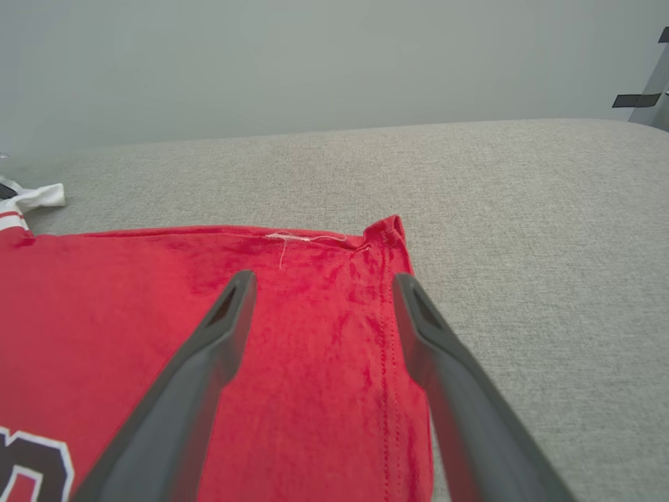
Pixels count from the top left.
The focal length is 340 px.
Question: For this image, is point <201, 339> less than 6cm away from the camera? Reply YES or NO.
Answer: NO

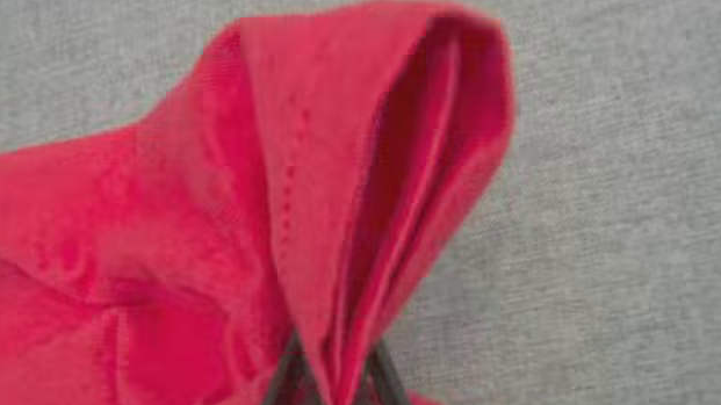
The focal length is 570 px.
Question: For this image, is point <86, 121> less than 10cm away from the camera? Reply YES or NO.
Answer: NO

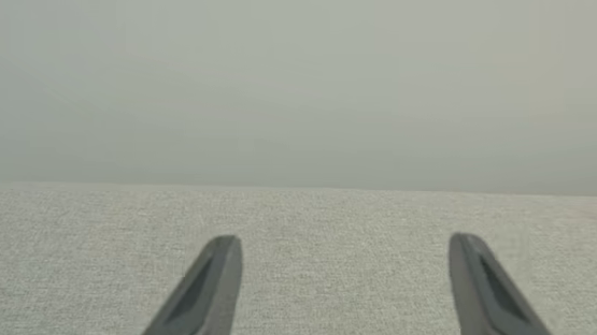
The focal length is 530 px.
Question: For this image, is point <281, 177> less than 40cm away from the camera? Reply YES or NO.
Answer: NO

